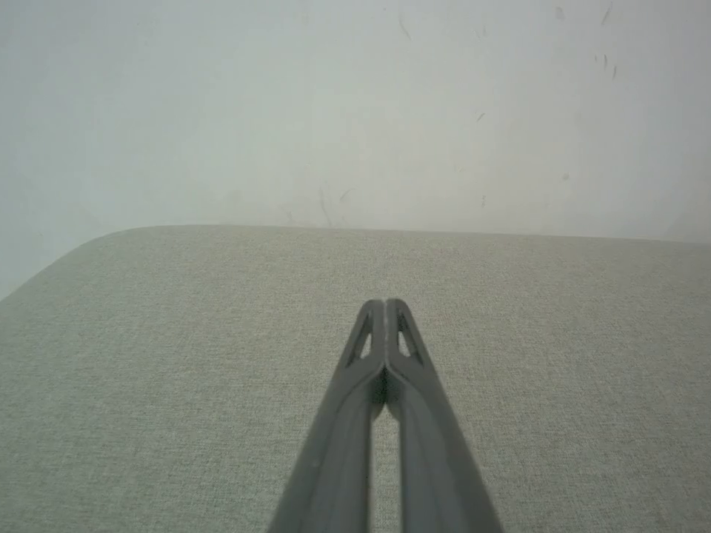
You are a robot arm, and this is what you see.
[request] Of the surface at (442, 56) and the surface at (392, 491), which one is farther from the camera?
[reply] the surface at (442, 56)
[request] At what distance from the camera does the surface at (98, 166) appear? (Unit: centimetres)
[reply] 64 centimeters
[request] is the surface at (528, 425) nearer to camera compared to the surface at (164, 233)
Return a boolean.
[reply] true
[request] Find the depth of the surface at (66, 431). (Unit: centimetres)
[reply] 23 centimeters
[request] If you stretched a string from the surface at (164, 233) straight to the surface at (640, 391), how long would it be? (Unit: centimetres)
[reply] 50 centimeters
